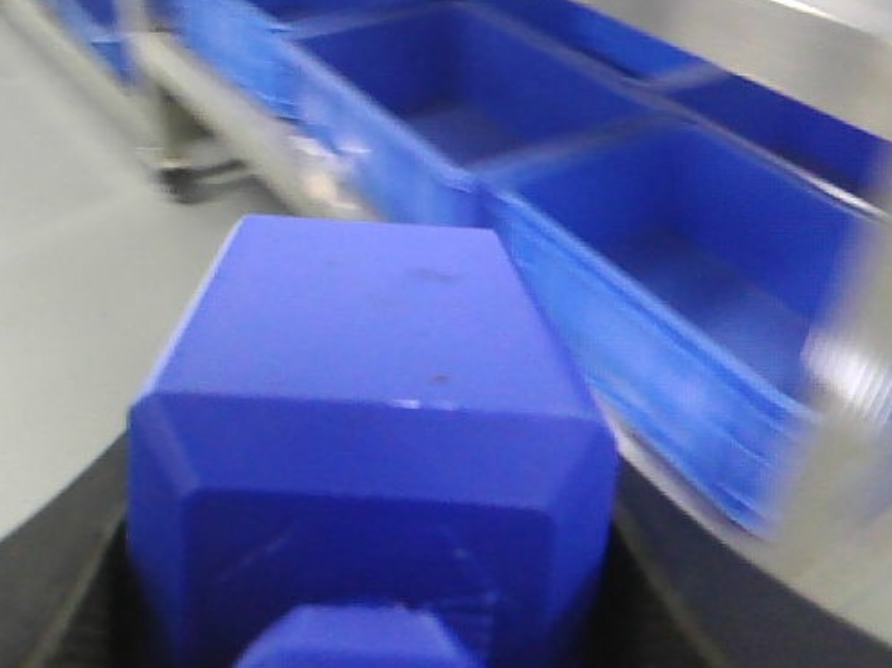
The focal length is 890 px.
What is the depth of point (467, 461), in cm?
8.5
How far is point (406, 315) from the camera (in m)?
0.109
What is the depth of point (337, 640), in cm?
7.5
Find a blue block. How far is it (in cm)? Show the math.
Pixel: (363, 422)
Opposite edges: (130, 447), (613, 474)
Size in pixels = √((613 - 130)² + (474 - 447)²) = 484 px
Real size ≈ 4.8 cm
Distance = focal length × real size / size in pixels = 890 × 4.8 / 484 = 8.8 cm
